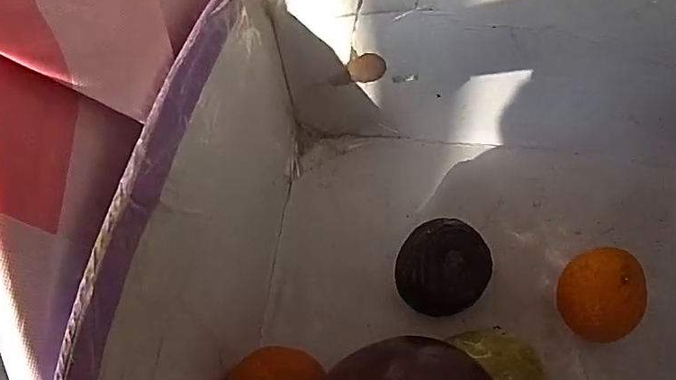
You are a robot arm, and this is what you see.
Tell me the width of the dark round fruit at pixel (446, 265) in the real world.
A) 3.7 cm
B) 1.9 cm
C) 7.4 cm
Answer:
A
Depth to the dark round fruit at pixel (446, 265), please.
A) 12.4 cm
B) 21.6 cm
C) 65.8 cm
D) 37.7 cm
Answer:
B
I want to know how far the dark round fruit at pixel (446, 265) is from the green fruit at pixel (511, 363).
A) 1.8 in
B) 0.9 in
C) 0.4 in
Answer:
A
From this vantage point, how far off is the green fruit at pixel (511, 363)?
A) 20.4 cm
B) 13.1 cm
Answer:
A
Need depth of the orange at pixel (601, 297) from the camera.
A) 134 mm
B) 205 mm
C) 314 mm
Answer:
B
